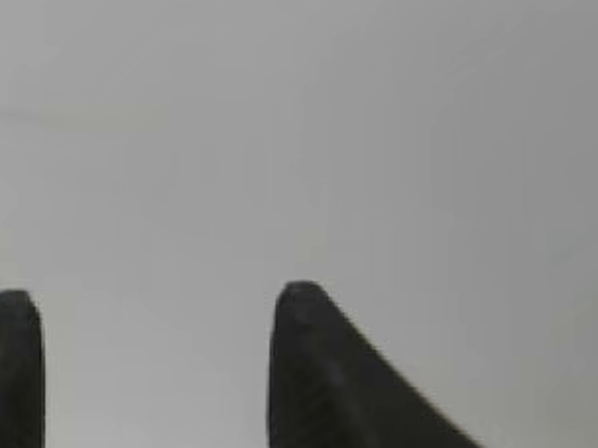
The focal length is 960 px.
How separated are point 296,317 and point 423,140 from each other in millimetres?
129

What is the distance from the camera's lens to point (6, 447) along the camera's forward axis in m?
0.094

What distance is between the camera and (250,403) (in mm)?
298

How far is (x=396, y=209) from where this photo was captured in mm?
247

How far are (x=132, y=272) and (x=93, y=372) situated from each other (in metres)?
0.045

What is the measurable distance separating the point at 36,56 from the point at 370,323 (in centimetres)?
12.4

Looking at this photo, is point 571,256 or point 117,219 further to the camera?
point 571,256

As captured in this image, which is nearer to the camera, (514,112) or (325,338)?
(325,338)

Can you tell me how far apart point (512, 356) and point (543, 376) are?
1.5 centimetres

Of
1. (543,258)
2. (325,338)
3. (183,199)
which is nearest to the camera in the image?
(325,338)

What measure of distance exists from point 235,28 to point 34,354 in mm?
115

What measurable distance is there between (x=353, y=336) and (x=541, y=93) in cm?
13.8

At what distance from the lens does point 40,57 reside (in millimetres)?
204

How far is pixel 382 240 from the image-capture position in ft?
0.834

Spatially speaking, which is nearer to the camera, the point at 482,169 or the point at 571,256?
the point at 482,169

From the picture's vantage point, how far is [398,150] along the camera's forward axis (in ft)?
0.765

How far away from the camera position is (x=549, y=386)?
1.011ft

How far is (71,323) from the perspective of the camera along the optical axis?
26.5cm

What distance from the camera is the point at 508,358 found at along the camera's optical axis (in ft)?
0.971

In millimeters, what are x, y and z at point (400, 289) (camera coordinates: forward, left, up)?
(268, -27, -18)

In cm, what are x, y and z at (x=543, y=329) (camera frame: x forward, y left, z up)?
(28.8, -6.8, -2.9)

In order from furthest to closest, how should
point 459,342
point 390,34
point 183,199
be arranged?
point 459,342, point 183,199, point 390,34

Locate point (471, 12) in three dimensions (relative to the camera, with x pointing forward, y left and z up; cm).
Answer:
(20.9, -3.6, 4.5)
